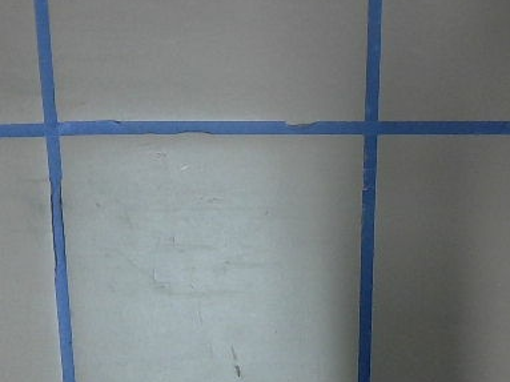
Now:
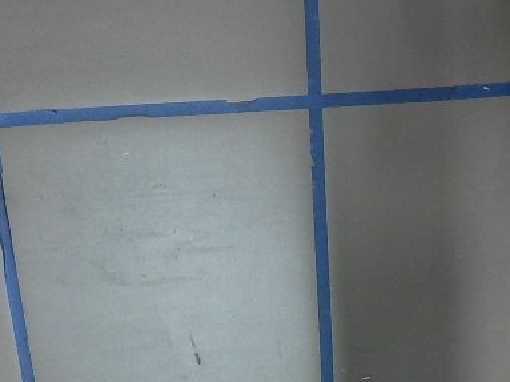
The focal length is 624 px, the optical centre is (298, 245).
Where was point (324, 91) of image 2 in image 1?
[380, 118]
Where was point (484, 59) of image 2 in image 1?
out of view
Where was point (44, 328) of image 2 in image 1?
[89, 332]
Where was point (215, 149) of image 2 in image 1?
[270, 168]
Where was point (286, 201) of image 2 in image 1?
[336, 222]
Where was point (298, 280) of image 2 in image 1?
[342, 299]
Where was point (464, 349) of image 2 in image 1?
[498, 375]
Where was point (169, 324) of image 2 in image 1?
[213, 335]
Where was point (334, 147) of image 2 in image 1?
[387, 172]
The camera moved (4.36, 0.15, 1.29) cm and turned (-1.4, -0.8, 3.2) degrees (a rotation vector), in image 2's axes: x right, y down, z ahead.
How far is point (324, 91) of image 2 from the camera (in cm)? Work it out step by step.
Match in image 1: (380, 118)
Lens distortion: small
Corrected for the turn = (380, 118) rotated by (1.4, 0.8, -3.2) degrees = (382, 97)
Shift in x = 382 − 324 = 58 px
Pixels from centre = 382 − 298 = 84 px
Depth = (focal length × move right − pixels from centre × move ahead) ÷ shift = (624 × 4.36 − 84 × 1.29) ÷ 58 = (2720.64 − 108.36) ÷ 58 = 2612.28 ÷ 58 = 45.0 cm
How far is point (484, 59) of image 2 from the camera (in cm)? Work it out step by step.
Match in image 1: out of view, so can't triangulate
Depth ≈ 44.0 cm
